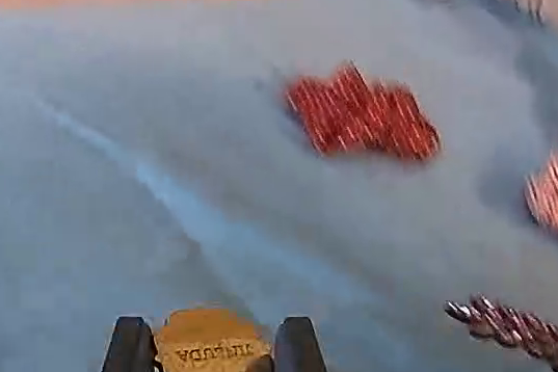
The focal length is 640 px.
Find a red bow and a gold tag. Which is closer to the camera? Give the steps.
Red bow: pixel (344, 112), depth ~ 38.5 cm
Gold tag: pixel (211, 356), depth ~ 11.8 cm
Compare the depths: 11.8 < 38.5
Closer to the camera: gold tag
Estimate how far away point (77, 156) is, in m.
0.35
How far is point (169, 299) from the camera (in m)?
0.27
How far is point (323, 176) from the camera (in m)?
0.37
